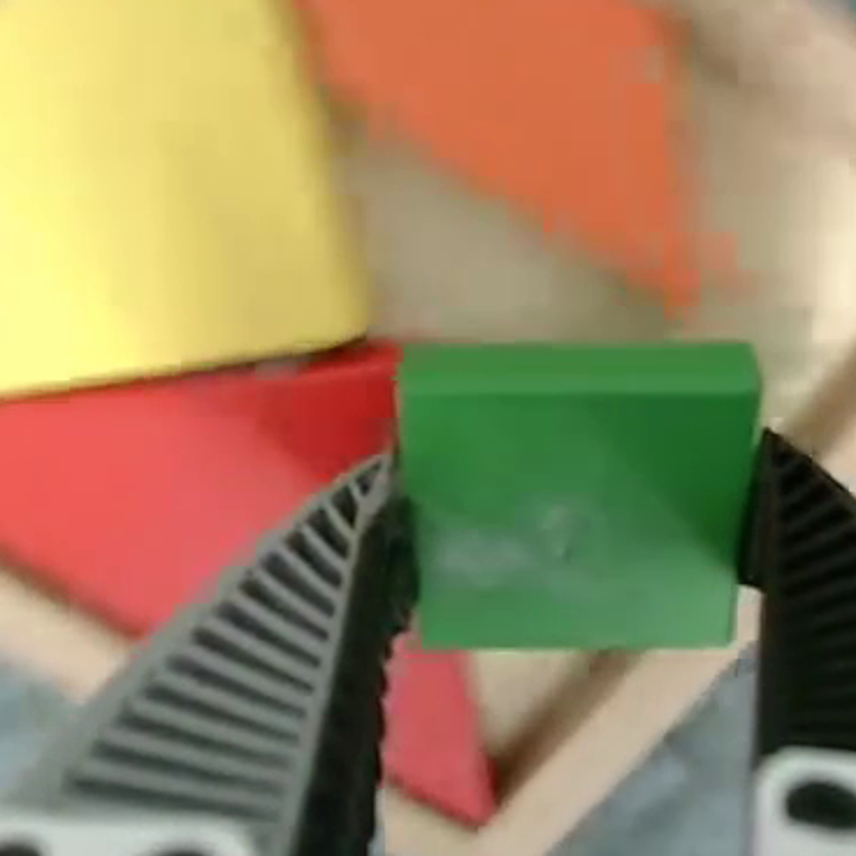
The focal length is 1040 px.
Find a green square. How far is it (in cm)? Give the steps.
Position in the image: (576, 476)
Opposite edges: (407, 496), (745, 496)
Size in pixels = 745 − 407 = 338 px
True size ≈ 3.7 cm
Distance = focal length × true size / size in pixels = 1040 × 3.7 / 338 = 11.4 cm
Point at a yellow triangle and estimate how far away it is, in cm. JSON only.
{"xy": [112, 202], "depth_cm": 12.1}
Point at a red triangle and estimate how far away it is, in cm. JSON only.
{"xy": [121, 495], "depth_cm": 13.5}
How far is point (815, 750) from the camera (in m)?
0.082
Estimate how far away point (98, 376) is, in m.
0.129
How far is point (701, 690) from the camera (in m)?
0.142
